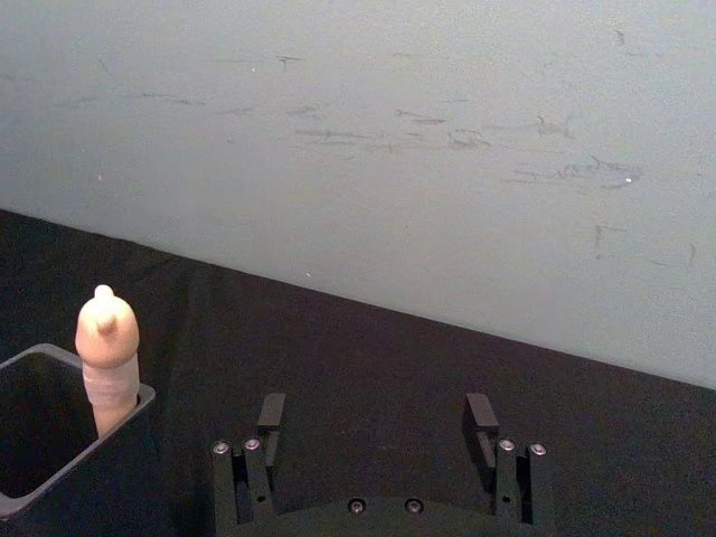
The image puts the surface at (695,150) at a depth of 28.6 cm.
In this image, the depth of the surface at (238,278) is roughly 46.6 cm.
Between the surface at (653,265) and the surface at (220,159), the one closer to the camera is the surface at (653,265).
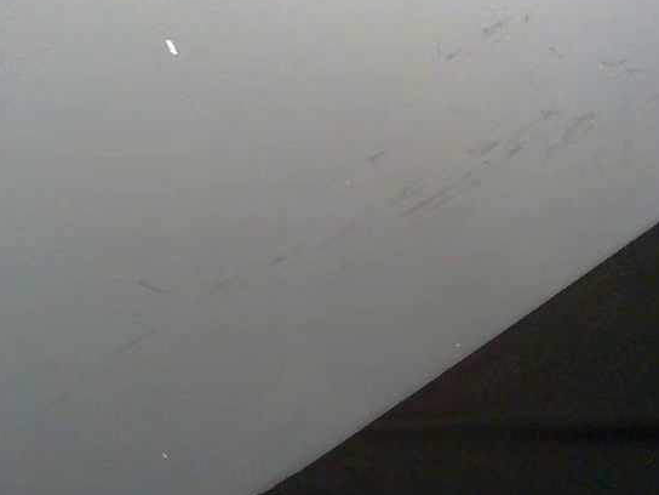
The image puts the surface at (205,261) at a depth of 37.7 cm.
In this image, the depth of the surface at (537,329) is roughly 43.4 cm.
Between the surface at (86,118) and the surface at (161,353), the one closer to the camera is the surface at (86,118).
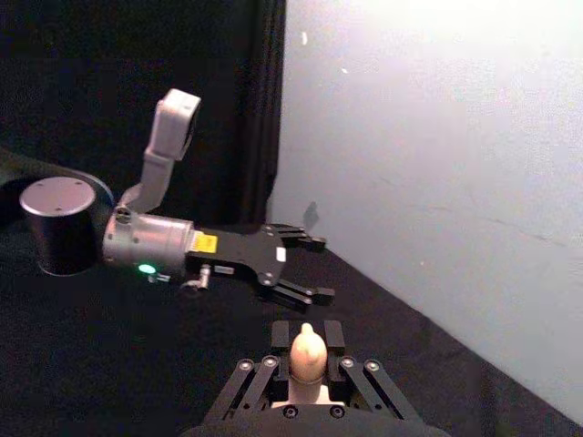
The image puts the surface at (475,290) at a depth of 48.3 cm.
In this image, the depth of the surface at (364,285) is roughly 62.9 cm.
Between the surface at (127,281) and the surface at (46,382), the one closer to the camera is the surface at (46,382).
